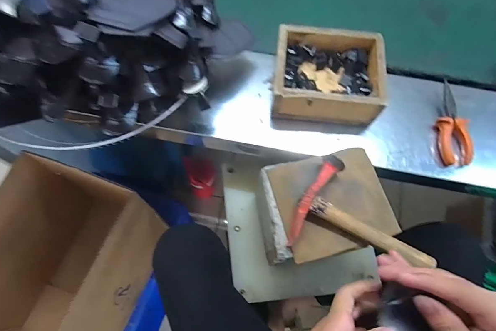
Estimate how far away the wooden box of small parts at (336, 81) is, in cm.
51.1
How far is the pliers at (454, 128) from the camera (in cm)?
49.7
